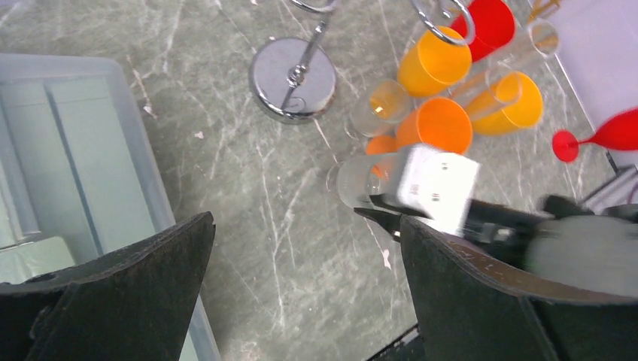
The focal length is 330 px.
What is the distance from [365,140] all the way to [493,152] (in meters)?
0.279

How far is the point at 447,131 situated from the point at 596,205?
1.648ft

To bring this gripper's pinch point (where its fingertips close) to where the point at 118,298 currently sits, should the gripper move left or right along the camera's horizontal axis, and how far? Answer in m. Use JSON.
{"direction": "left", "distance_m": 0.043}

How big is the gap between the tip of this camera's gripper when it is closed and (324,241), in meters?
0.382

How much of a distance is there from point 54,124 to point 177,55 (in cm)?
26.2

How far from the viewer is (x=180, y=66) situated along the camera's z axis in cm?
49.9

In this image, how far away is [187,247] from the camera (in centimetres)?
12.0

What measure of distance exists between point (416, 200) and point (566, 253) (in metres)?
0.080

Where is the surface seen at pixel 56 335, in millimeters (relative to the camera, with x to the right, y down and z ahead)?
(-50, 29, 61)

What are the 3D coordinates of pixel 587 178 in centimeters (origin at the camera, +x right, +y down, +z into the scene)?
(59.3, -0.9, 70.6)

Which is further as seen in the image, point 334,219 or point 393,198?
point 334,219

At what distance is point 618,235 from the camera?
15.6cm

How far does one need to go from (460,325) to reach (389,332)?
49.9 centimetres

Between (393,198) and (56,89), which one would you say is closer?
(393,198)

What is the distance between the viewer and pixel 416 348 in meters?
0.540

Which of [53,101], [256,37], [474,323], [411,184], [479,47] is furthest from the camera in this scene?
[256,37]

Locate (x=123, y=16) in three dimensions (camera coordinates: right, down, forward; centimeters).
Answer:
(-29.6, -25.2, 48.6)

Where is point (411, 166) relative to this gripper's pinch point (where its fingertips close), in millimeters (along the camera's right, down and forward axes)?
(63, -27, 47)

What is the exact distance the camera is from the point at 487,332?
0.236 feet

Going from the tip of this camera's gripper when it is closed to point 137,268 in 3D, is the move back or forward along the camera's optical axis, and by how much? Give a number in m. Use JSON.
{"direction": "back", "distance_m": 0.062}

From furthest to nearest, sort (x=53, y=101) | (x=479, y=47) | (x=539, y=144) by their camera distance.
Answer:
1. (x=539, y=144)
2. (x=479, y=47)
3. (x=53, y=101)

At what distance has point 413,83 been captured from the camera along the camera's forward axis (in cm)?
46.0

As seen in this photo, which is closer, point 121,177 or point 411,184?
point 411,184

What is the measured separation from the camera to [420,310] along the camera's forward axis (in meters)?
0.119

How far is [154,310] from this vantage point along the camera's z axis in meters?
0.097

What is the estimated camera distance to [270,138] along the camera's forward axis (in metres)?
0.523

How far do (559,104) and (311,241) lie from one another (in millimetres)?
640
